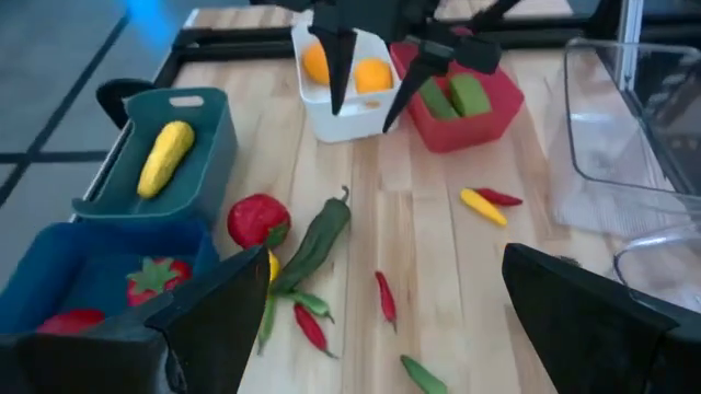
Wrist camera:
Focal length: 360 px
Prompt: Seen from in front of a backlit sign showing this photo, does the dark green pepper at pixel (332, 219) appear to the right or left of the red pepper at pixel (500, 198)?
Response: Left

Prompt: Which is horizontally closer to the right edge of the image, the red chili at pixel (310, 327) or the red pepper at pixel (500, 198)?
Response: The red pepper

